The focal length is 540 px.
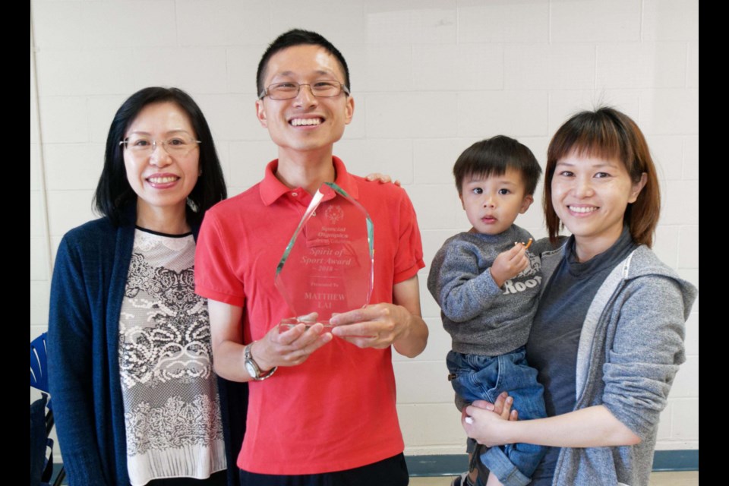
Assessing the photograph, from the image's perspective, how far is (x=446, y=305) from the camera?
156 centimetres

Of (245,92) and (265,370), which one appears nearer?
(265,370)

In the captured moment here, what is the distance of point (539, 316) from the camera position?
1.52m

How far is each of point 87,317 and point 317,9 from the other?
77.5 inches

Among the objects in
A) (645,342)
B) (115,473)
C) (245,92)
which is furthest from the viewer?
(245,92)

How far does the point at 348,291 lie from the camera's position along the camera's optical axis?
136 centimetres

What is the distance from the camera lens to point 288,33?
1.46 metres

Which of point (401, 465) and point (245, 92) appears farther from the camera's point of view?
point (245, 92)

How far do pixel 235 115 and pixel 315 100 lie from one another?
1576mm

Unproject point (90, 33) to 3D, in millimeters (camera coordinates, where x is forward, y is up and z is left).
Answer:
(2785, 1079, 1406)

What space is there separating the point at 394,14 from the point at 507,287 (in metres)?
1.81

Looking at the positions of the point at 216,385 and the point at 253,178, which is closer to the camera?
the point at 216,385

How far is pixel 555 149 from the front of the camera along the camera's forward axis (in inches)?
58.5

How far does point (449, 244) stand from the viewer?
1652mm

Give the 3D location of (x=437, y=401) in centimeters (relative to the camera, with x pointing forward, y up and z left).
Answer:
(303, -88, -40)

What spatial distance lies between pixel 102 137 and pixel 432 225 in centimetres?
181

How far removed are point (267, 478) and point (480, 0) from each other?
246 centimetres

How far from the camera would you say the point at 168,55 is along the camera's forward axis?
9.17 ft

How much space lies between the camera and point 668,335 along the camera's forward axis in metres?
1.25

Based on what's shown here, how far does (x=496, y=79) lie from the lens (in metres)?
2.84

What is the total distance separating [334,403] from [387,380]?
0.56ft

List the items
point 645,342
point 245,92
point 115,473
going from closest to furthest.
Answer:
point 645,342, point 115,473, point 245,92

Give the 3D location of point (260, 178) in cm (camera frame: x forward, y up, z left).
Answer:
(287, 34, 55)
